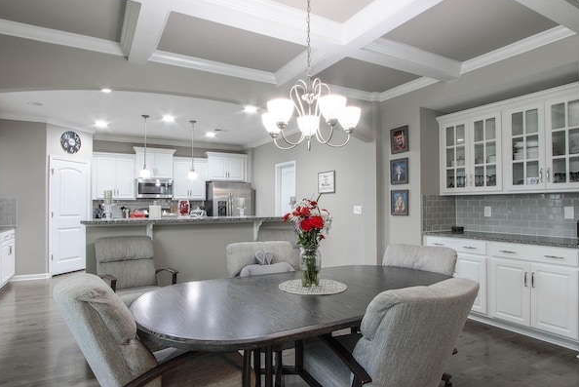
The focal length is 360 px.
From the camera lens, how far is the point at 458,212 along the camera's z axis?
4.42 m

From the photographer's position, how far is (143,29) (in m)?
2.57

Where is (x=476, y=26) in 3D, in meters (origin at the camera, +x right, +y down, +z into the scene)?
(1.48, -1.32, 2.86)

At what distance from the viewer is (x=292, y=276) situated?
2.46 meters

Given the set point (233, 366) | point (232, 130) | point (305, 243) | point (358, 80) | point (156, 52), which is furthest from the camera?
point (232, 130)

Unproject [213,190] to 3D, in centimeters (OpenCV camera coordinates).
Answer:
(-162, -6, 760)

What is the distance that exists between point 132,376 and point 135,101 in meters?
4.29

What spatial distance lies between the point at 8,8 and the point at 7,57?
0.44 meters

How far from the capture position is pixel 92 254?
3.36 m

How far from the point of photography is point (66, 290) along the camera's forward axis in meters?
1.33

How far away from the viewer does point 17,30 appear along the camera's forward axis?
9.02ft

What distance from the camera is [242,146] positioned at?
27.4ft

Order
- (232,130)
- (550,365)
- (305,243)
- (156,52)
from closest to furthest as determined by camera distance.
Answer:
(305,243) < (550,365) < (156,52) < (232,130)

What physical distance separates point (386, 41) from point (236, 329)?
2.68 meters

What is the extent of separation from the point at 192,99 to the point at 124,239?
2264 millimetres

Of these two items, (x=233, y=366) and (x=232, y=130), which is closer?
(x=233, y=366)

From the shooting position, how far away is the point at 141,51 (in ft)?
9.66

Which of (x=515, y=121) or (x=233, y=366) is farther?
(x=515, y=121)

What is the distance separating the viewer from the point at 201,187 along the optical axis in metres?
7.90

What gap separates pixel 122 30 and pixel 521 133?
12.2ft

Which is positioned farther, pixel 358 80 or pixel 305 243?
pixel 358 80

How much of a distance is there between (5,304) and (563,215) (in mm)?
6212

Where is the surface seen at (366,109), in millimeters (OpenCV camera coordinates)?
(976, -1070, 4575)
